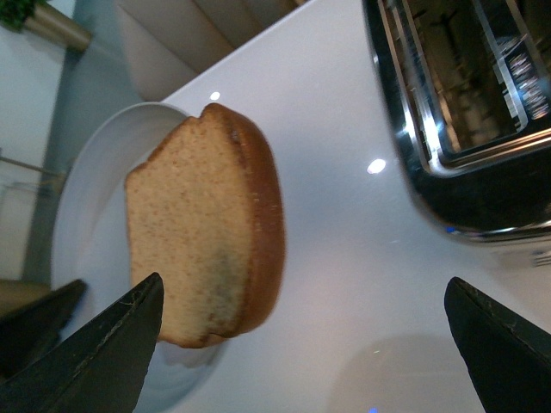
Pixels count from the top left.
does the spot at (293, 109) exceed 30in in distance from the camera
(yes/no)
No
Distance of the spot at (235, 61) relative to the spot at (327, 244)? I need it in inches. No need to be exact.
17in
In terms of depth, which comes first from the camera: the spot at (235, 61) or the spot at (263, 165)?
The spot at (263, 165)
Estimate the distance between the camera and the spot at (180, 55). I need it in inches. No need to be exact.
35in
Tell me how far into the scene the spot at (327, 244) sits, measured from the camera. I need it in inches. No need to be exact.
18in
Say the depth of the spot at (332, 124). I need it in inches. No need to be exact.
20in
